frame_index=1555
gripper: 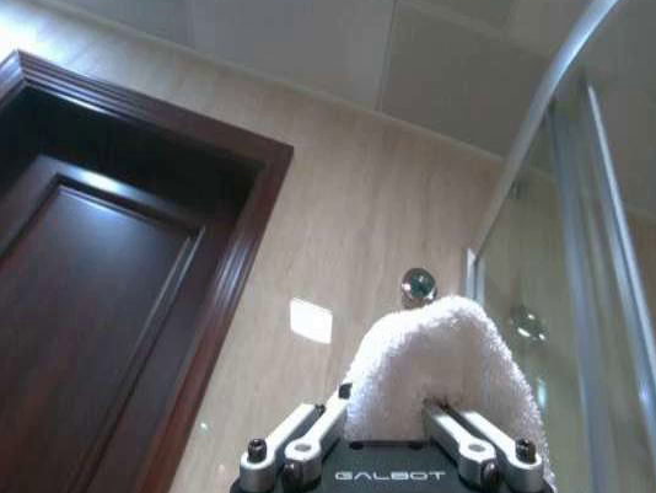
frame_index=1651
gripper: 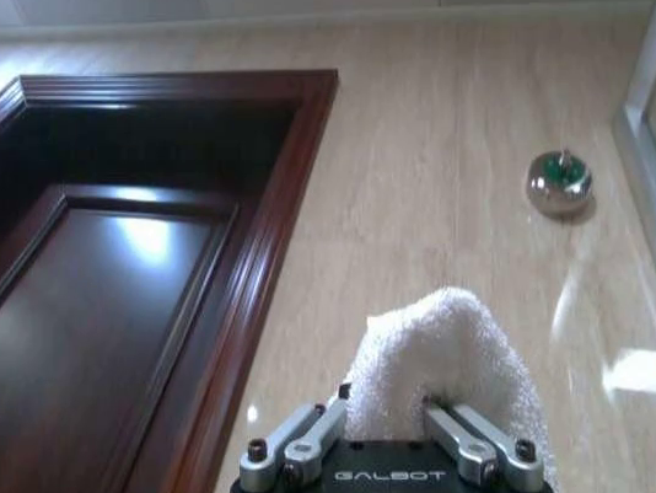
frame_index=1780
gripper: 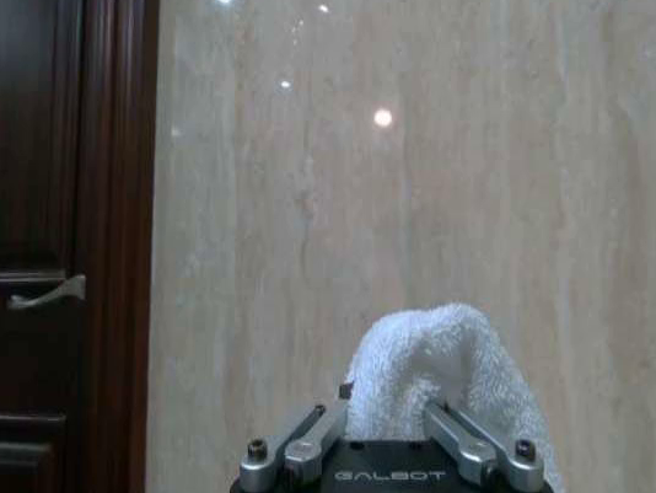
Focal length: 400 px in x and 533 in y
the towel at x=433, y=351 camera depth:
16 cm
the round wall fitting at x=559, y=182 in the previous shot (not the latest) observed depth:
56 cm
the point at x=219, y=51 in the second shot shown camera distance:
104 cm
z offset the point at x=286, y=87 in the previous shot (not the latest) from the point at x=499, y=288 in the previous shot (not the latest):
34 cm
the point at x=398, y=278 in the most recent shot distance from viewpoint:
33 cm
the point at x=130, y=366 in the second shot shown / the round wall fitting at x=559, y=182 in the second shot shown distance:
71 cm
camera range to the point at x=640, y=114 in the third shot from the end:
98 cm
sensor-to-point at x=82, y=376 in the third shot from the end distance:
92 cm
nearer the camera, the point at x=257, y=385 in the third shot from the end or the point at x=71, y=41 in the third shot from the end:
The point at x=257, y=385 in the third shot from the end
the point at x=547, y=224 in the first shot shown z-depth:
67 cm
